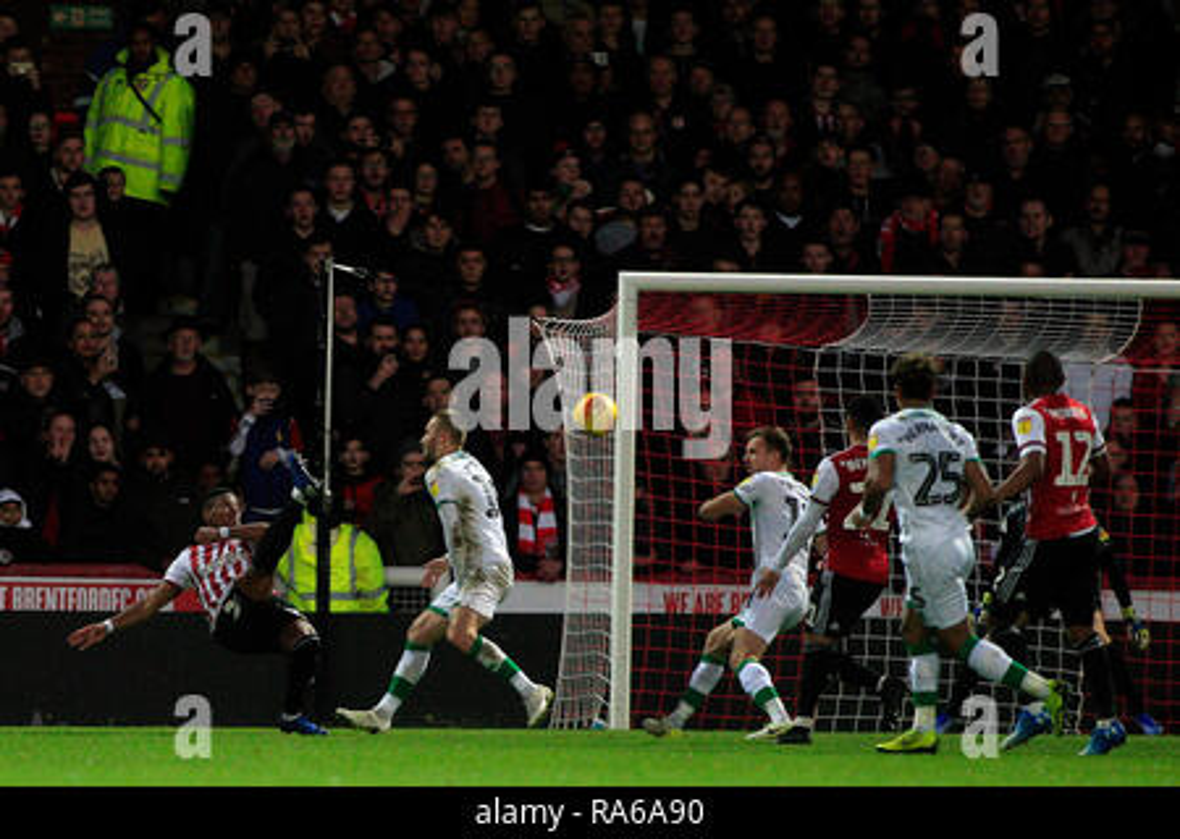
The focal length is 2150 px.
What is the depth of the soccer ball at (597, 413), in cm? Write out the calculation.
Opposite edges: (572, 413), (617, 413)
Actual size ~ 25.0 cm
Apparent size = 617 - 572 = 45 px
Distance = focal length * actual size / apparent size = 2150 * 25.0 / 45 = 1194.4 cm
